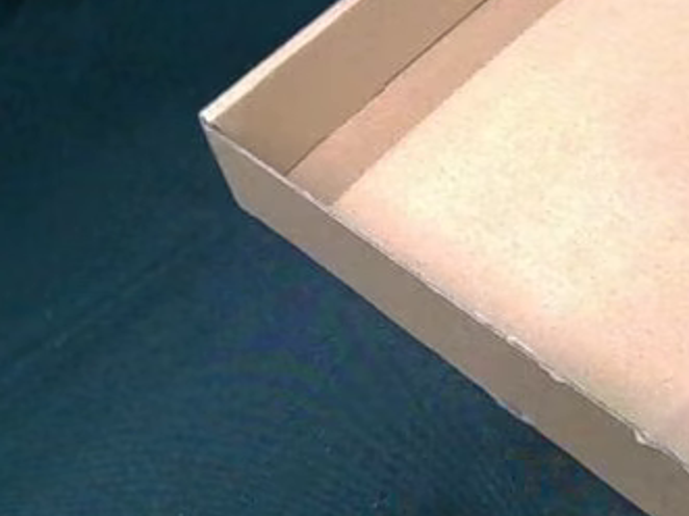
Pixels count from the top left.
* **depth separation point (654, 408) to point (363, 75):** 7 cm
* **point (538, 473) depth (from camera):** 21 cm
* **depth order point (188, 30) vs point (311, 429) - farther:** Point (188, 30)
